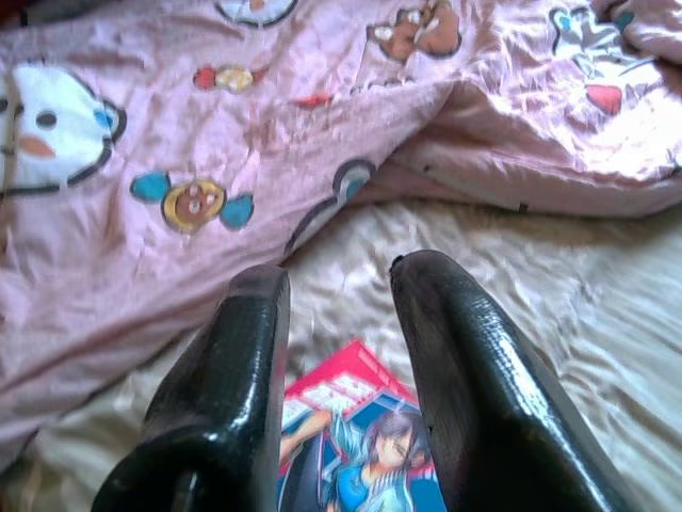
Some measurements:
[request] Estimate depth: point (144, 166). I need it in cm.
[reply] 48.4 cm, roughly.
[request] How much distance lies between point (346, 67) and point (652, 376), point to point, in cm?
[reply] My estimate is 57.3 cm.
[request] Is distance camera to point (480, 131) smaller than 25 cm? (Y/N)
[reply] N
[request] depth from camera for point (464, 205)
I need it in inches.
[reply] Roughly 20.3 in from the viewpoint.
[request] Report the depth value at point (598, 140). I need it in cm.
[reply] Its depth is about 56.9 cm.
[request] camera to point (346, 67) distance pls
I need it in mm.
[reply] 682 mm.
